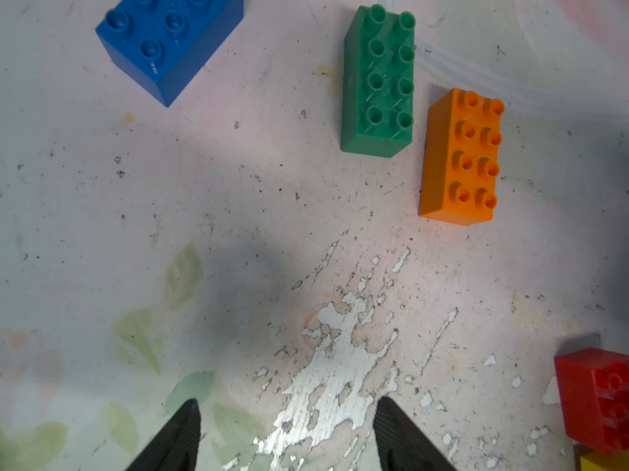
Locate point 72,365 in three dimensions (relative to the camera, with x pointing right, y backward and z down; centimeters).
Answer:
(-11.3, -10.9, 5.7)

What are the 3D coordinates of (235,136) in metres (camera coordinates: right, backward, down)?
(-0.043, -0.140, -0.049)

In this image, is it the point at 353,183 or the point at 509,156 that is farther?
the point at 509,156

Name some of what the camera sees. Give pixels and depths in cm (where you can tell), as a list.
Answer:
- blue brick [167, 40]: 11.7 cm
- orange brick [460, 159]: 14.8 cm
- dark green brick [377, 81]: 14.3 cm
- red brick [602, 399]

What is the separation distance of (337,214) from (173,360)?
0.364ft

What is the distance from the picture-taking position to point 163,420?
0.117 m

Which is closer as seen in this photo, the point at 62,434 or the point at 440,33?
the point at 62,434

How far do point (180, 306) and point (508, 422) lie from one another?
20.5 cm

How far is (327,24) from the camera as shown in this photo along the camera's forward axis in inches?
6.37

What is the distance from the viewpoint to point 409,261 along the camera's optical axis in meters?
0.161

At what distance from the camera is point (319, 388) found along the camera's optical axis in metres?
0.139

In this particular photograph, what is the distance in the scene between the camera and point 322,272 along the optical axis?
14.6 cm

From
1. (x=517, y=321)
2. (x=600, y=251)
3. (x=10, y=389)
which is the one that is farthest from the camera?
(x=600, y=251)

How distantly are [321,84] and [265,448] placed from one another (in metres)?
0.187

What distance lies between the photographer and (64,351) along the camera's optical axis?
109mm

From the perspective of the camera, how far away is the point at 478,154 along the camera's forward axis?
0.157 metres

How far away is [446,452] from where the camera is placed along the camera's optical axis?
0.156 metres

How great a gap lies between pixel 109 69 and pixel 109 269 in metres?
0.093
